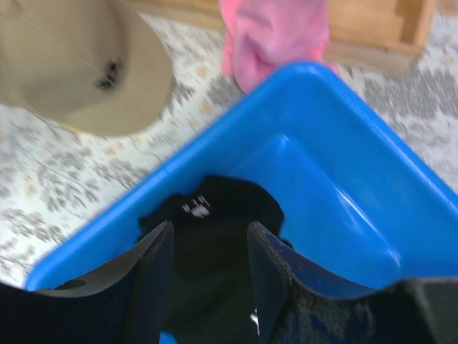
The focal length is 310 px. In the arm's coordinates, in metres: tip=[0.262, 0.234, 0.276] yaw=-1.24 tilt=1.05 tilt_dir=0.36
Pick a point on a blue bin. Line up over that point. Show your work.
Blue bin: at (370, 214)
Spot straight below the gripper: (220, 236)
Error right in the picture: about 0.189 m
Error up in the picture: about 0.031 m
Picture right, in the arm's axes = (cos(yaw), sin(yaw)) = (cos(-1.24), sin(-1.24)) = (0.325, -0.946)
Picture up, in the arm's axes = (-sin(yaw), cos(yaw)) = (0.946, 0.325)
Move = error right * picture right + error up * picture up = 0.189 * (0.325, -0.946) + 0.031 * (0.946, 0.325) = (0.091, -0.169) m
Goal = tip + move = (0.262, 0.234) + (0.091, -0.169) = (0.353, 0.065) m
Length of the move = sqrt(0.091^2 + (-0.169)^2) = 0.192 m
Lined up already (within 0.02 m)? 0.192 >= 0.02, so no
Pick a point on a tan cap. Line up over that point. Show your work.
Tan cap: at (82, 62)
Spot straight below the gripper: (220, 236)
Error right in the picture: about -0.128 m
Error up in the picture: about 0.162 m
Picture right, in the arm's axes = (cos(yaw), sin(yaw)) = (cos(-1.24), sin(-1.24)) = (0.325, -0.946)
Picture up, in the arm's axes = (-sin(yaw), cos(yaw)) = (0.946, 0.325)
Move = error right * picture right + error up * picture up = -0.128 * (0.325, -0.946) + 0.162 * (0.946, 0.325) = (0.112, 0.174) m
Goal = tip + move = (0.262, 0.234) + (0.112, 0.174) = (0.374, 0.408) m
Length of the move = sqrt(0.112^2 + 0.174^2) = 0.207 m
Lined up already (within 0.02 m)? 0.207 >= 0.02, so no
